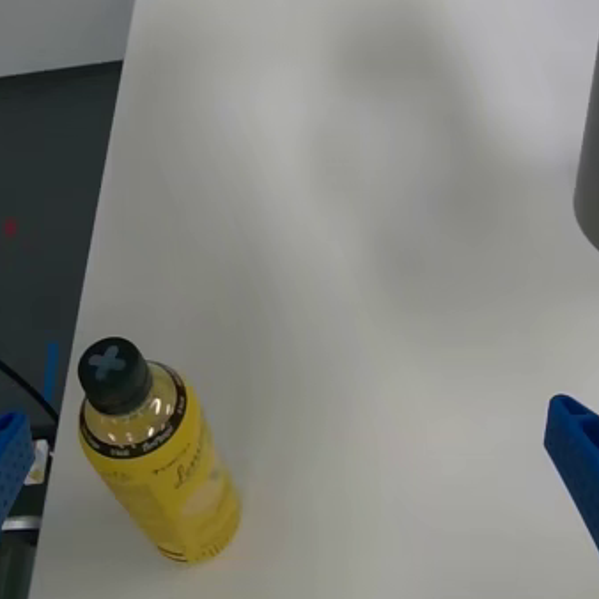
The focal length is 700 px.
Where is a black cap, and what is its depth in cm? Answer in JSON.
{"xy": [108, 376], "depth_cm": 31.9}
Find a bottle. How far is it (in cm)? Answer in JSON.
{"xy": [149, 438], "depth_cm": 33.7}
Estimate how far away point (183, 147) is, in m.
0.721
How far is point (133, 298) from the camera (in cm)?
59.5
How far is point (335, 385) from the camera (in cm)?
52.9
